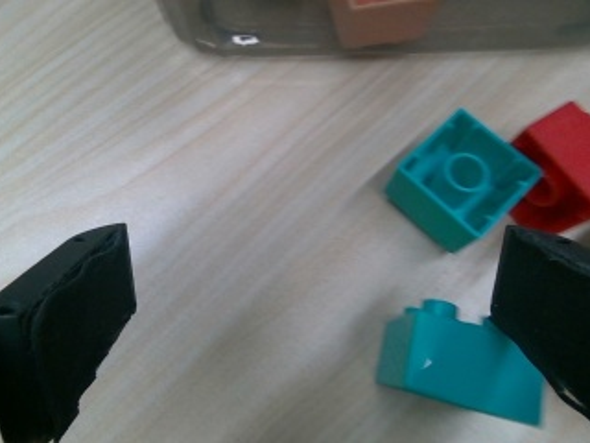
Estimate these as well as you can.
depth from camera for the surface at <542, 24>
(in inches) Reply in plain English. It's 6.4 inches away.
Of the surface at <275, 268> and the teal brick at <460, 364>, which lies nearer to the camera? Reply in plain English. That's the teal brick at <460, 364>.
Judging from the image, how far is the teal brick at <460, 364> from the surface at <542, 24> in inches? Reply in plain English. It comes to 5.6 inches.
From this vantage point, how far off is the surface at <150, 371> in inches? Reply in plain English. About 4.8 inches.
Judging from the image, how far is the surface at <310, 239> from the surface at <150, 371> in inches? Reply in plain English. That's roughly 2.6 inches.
